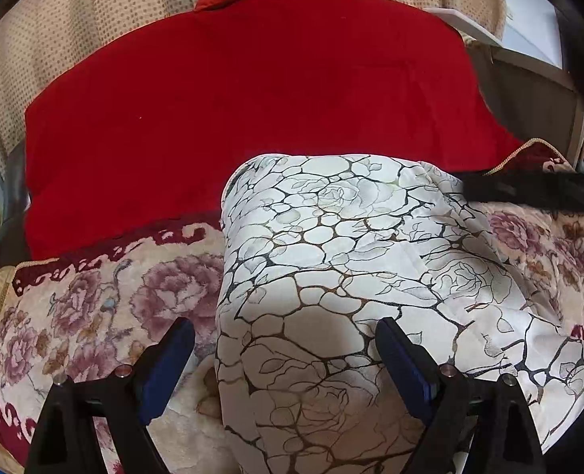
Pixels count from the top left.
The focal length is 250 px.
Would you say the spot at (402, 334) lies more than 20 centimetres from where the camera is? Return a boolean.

False

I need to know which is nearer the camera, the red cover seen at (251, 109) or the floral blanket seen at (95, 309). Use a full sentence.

In the comparison between the red cover seen at (251, 109) and the floral blanket seen at (95, 309), the closer to the camera is the floral blanket.

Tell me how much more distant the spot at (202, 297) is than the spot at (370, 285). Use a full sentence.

In this image, the spot at (202, 297) is behind the spot at (370, 285) by roughly 12.5 centimetres.

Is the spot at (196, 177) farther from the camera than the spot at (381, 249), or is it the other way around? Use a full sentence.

Checking the spot at (196, 177) against the spot at (381, 249), the farther from the camera turns out to be the spot at (196, 177).

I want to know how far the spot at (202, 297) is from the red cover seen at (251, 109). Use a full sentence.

A string stretched from the spot at (202, 297) to the red cover seen at (251, 109) would measure 35.7 centimetres.

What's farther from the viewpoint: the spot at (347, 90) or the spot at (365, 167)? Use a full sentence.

Of the spot at (347, 90) and the spot at (365, 167), the one with the larger depth is the spot at (347, 90).

